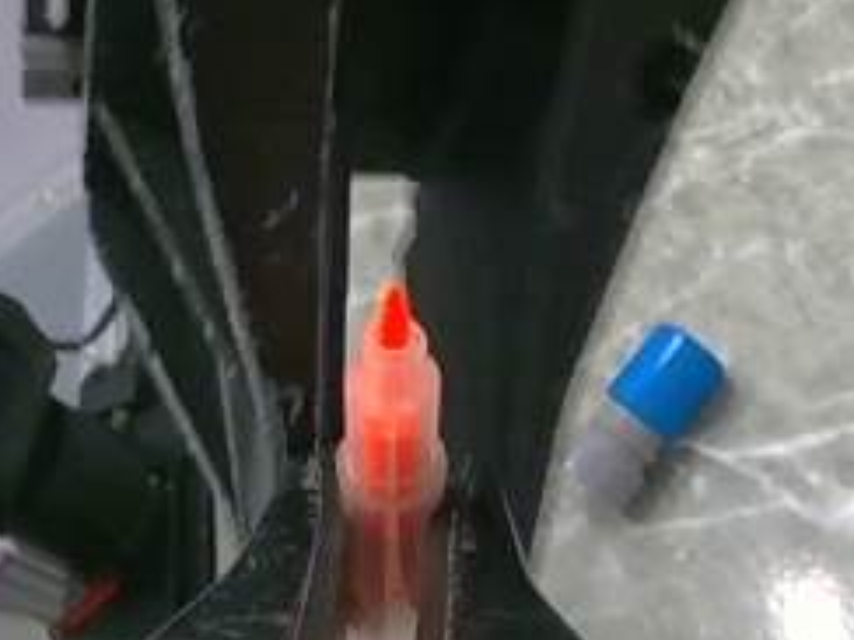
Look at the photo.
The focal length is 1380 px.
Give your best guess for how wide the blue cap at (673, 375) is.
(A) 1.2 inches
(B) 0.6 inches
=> A
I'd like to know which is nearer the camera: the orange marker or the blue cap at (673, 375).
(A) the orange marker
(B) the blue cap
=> A
